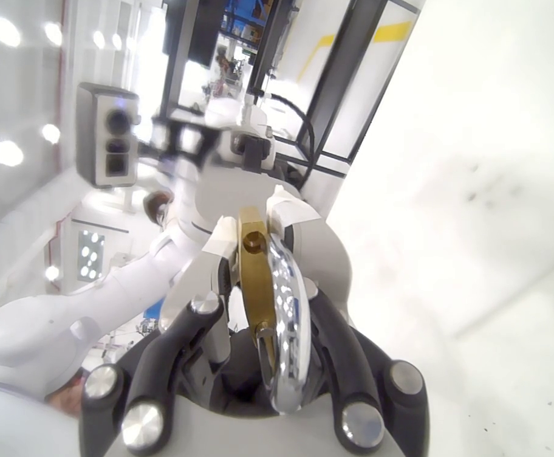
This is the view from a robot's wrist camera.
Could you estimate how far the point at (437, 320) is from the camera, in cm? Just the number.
32.9
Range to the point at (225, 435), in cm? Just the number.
6.0
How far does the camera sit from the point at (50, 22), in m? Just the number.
3.587
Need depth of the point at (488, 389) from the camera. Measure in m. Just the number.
0.260
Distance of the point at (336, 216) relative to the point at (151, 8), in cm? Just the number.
524.2
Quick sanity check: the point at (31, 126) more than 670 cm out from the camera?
no
